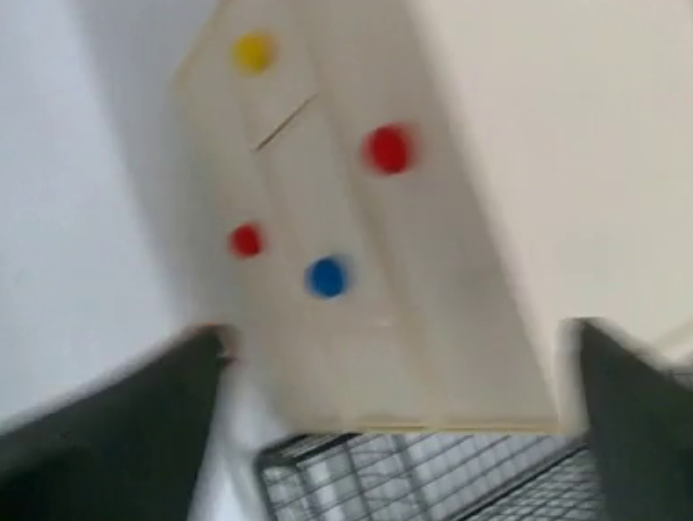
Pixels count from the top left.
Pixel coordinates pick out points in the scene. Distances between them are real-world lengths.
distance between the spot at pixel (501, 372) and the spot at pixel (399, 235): 0.07 m
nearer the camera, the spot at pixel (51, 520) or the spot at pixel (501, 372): The spot at pixel (51, 520)
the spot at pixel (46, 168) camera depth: 0.41 m
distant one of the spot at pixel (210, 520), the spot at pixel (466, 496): The spot at pixel (466, 496)
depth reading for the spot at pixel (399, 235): 0.29 m
